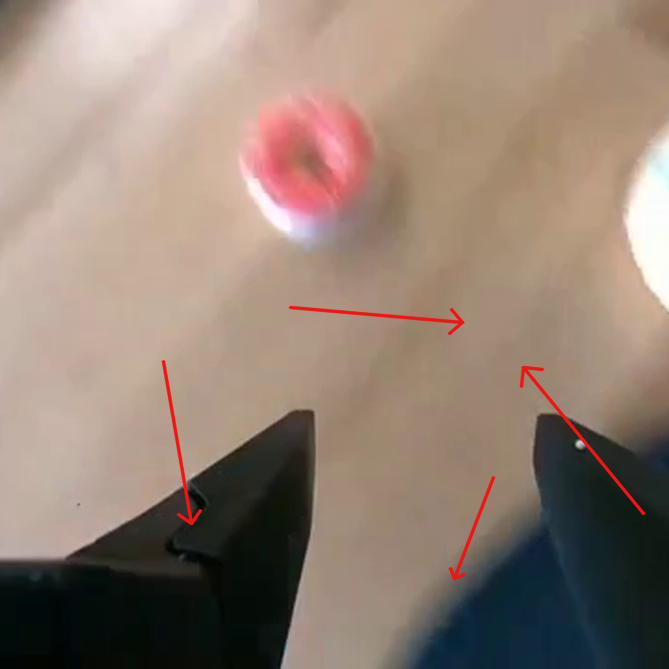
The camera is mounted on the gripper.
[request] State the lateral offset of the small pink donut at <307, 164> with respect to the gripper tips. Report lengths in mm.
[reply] left 37
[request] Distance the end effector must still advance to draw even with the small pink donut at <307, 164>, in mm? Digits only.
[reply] 123
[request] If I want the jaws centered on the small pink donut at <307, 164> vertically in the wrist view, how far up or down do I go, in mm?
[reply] up 41
